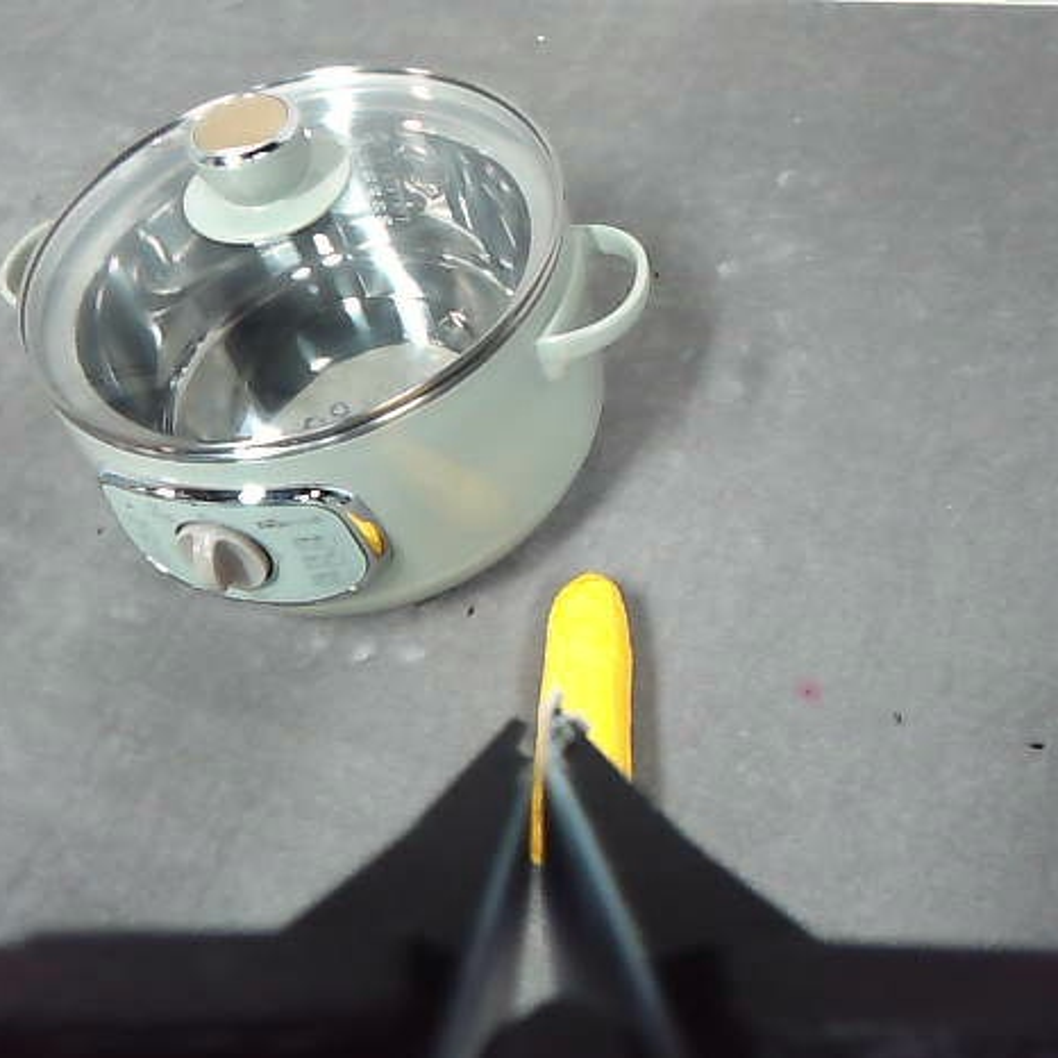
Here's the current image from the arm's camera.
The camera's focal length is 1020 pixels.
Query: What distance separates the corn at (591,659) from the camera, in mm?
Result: It's 418 millimeters away.
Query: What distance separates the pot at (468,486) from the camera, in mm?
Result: It's 418 millimeters away.
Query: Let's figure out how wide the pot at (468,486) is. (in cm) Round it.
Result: Probably around 24 centimeters.
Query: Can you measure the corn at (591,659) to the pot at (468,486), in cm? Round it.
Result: Approximately 9 centimeters.
